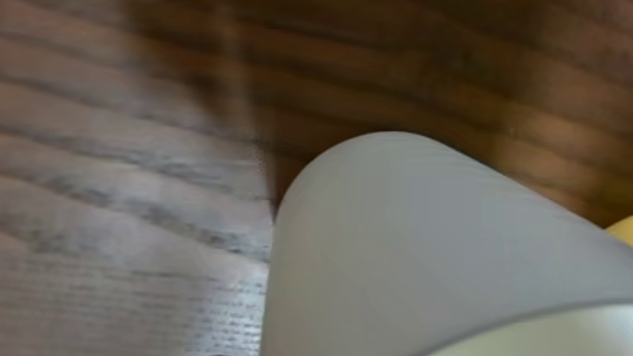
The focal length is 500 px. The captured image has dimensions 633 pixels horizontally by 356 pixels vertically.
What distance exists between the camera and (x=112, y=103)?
0.120 m

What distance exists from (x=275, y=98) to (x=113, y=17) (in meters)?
0.042

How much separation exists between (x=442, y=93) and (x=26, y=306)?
0.132 m

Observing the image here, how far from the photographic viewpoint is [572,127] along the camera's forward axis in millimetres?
145

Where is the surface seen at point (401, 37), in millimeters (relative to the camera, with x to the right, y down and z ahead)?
(21, -35, 126)

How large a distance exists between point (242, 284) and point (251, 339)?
0.022 meters

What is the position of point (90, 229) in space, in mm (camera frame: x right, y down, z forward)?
(-62, 14, 132)

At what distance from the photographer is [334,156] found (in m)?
0.130

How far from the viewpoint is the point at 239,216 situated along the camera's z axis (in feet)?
0.453

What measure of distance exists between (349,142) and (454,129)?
1.16 inches

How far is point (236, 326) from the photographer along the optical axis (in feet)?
0.502

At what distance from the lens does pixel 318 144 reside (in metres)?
0.134

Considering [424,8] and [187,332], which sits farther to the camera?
[187,332]

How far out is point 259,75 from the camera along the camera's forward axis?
0.406 ft

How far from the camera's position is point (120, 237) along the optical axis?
0.441 feet

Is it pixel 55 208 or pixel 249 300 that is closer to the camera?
pixel 55 208

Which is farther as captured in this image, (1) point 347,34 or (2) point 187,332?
(2) point 187,332

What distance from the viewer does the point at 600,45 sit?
0.447ft

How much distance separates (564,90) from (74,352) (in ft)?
0.533

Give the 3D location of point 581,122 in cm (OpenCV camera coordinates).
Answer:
(7.4, -1.5, 14.5)
